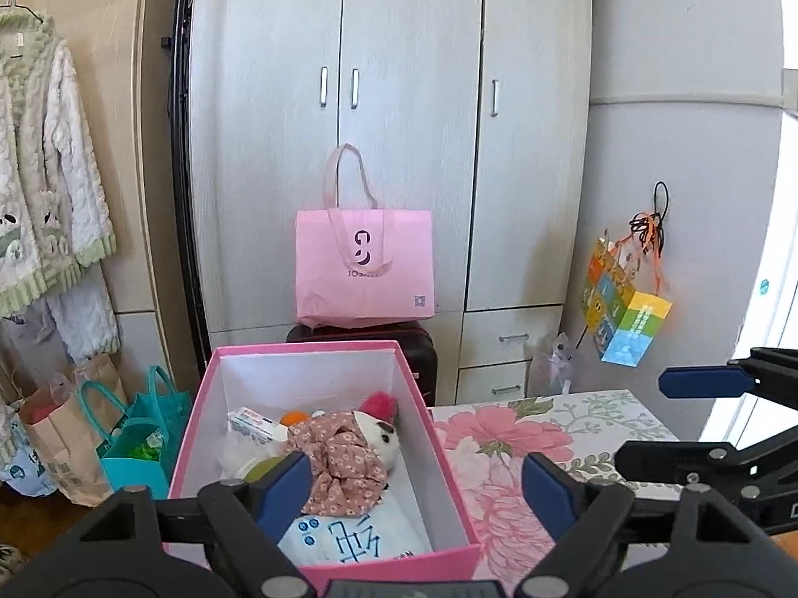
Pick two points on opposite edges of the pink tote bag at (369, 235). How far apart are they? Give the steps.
Actual size ≈ 31.0 cm
Edges: (296, 237), (431, 234)
Apparent size = sqrt((431 - 296)^2 + (237 - 234)^2) = 135 px
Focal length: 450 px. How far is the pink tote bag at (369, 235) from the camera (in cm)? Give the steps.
Depth = focal length * actual size / apparent size = 450 * 31.0 / 135 = 103.3 cm
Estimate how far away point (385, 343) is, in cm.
48.6
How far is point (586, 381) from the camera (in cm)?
125.3
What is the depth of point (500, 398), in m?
1.444
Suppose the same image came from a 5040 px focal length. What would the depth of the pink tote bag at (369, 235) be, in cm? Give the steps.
Depth = focal length * actual size / apparent size = 5040 * 31.0 / 135 = 1157.3 cm
